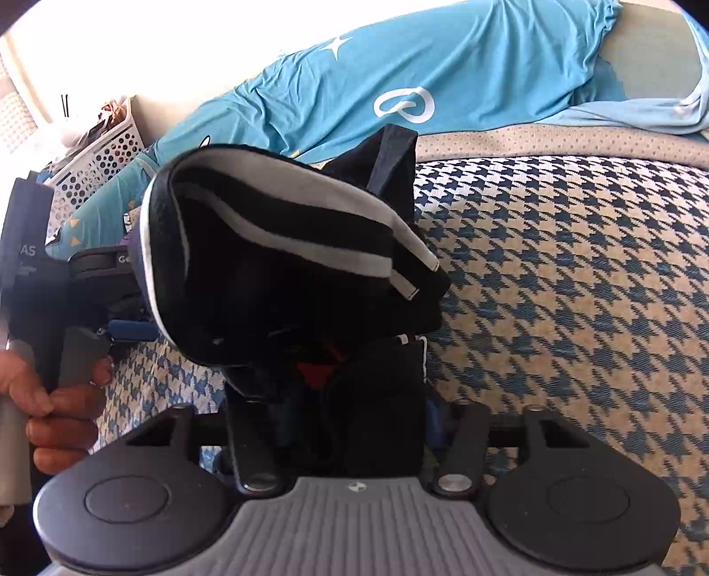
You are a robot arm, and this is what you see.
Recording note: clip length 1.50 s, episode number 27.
How far off is the spot at (x=594, y=426) from whoever took this picture? Answer in a sentence.
Relative to the camera, the spot at (x=594, y=426) sits at a depth of 121 millimetres.
Compute the norm of the vector from the bed at (x=576, y=275) to the spot at (x=457, y=98). Answer in a sentence.
Measured point to point, the bed at (x=576, y=275) and the spot at (x=457, y=98) are 246 millimetres apart.
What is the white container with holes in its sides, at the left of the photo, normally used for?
holding or storing small items
Depth reading at the white perforated basket at (x=102, y=155)? Answer in a sentence.
In this image, the depth of the white perforated basket at (x=102, y=155) is roughly 551 millimetres.
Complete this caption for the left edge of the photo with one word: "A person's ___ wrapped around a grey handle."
hand
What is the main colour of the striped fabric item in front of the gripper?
black
how much behind the spot at (x=632, y=381) is the spot at (x=271, y=84)
Answer in a sentence.
The difference in camera distance, the spot at (x=271, y=84) minus the spot at (x=632, y=381), is 264 millimetres.
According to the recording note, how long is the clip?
The clip is 1.50 s long.
